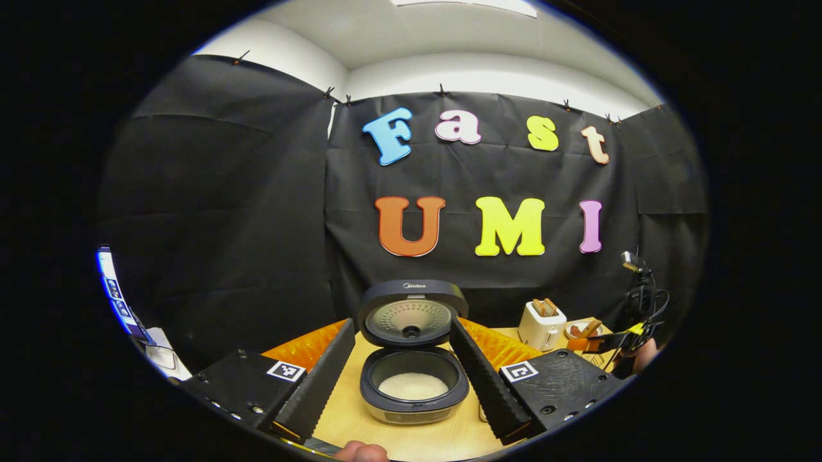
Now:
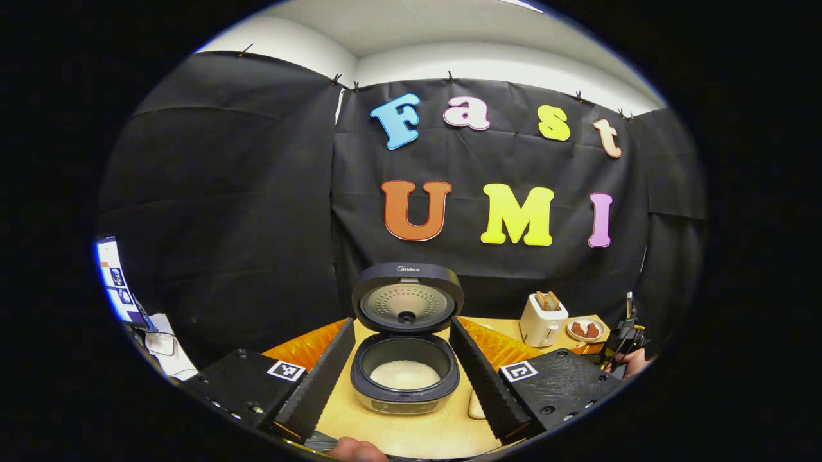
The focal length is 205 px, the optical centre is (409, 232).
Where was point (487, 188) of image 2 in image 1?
[479, 202]
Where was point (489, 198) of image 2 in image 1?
[482, 212]
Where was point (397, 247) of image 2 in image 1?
[393, 263]
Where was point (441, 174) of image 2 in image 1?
[434, 189]
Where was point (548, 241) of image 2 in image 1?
[541, 250]
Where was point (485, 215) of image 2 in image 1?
[479, 228]
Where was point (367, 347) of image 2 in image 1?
[374, 362]
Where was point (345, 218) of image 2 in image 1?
[340, 235]
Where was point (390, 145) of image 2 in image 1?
[383, 161]
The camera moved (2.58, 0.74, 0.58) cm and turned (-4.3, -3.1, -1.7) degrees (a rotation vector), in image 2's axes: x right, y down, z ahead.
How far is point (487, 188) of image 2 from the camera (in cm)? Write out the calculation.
Same point in image 1: (479, 202)
Lens distortion: too large to triangulate
Depth by eye ≈ 81.3 cm
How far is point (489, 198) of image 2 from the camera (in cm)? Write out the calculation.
Same point in image 1: (482, 212)
Lens distortion: small
Corrected for the turn = (482, 212) rotated by (4.3, 3.1, 1.7) degrees = (496, 198)
Parallax in x = 496 - 489 = 7 px, too small to triangulate
Depth by eye ≈ 81.9 cm
